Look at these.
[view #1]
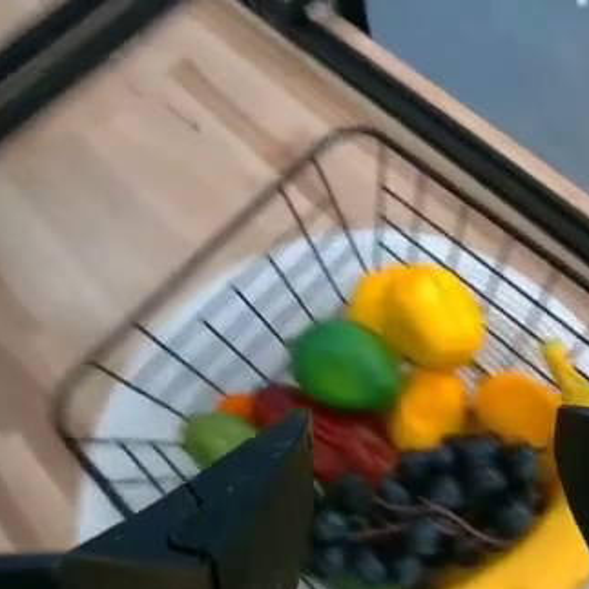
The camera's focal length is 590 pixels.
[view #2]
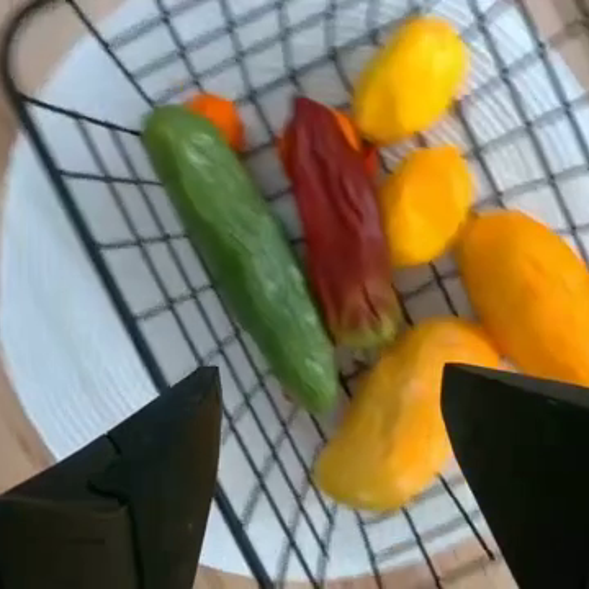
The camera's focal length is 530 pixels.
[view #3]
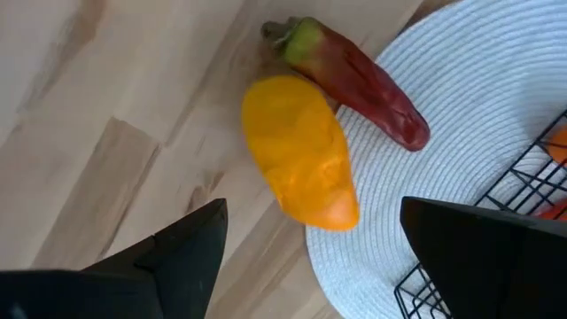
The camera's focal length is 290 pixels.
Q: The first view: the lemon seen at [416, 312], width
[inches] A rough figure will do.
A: The lemon seen at [416, 312] has a width of 2 inches.
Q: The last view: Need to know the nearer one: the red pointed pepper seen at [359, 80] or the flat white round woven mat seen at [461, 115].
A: From the camera's viewpoint, the closer of the red pointed pepper seen at [359, 80] and the flat white round woven mat seen at [461, 115] is the red pointed pepper.
